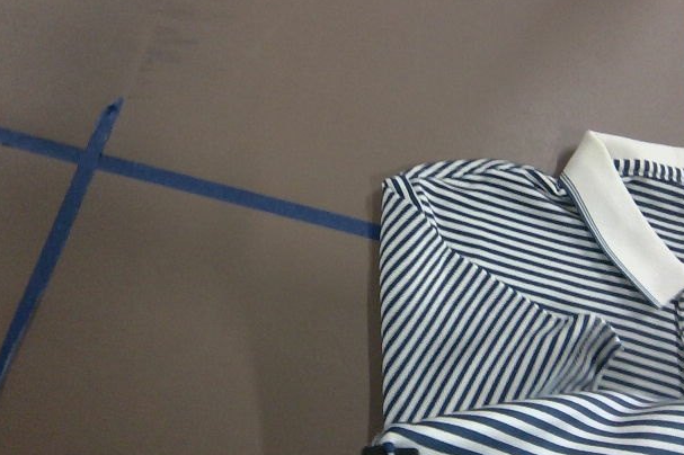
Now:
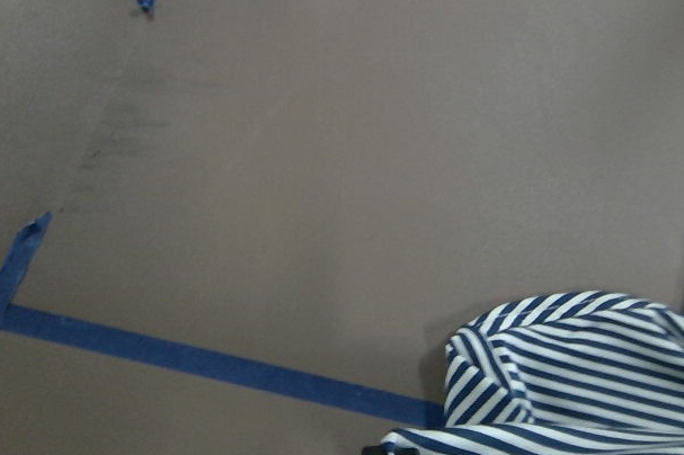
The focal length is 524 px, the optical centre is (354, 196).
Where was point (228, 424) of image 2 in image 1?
[242, 228]
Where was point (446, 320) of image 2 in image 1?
[386, 172]
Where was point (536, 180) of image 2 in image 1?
[455, 85]
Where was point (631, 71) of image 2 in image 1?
[533, 9]
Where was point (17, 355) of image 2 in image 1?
[108, 184]
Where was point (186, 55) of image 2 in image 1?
out of view
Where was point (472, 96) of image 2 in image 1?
[412, 26]
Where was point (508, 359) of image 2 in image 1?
[422, 193]
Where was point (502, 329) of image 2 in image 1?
[420, 177]
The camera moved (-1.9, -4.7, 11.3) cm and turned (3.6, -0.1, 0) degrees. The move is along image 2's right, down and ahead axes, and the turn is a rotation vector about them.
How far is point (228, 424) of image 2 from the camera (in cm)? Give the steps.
In image 1: (242, 228)
Lens distortion: small
With the camera's turn undone = (242, 228) rotated by (-3.6, 0.1, 0) degrees = (242, 261)
Parallax in y = 261 − 424 = -163 px
Pixels from centre = 261 − 196 = 65 px
Depth = (focal length × move down − pixels from centre × move ahead) ÷ parallax = (524 × (-4.7) − 65 × 11.3) ÷ (-163) = (-2462.8 − 734.5) ÷ (-163) = -3197.3 ÷ (-163) = 19.6 cm
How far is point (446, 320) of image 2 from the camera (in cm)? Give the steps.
In image 1: (386, 172)
Lens distortion: small
With the camera's turn undone = (386, 172) rotated by (-3.6, 0.1, 0) degrees = (387, 205)
Parallax in y = 205 − 320 = -115 px
Pixels from centre = 205 − 196 = 9 px
Depth = (focal length × move down − pixels from centre × move ahead) ÷ parallax = (524 × (-4.7) − 9 × 11.3) ÷ (-115) = (-2462.8 − 101.7) ÷ (-115) = -2564.5 ÷ (-115) = 22.3 cm
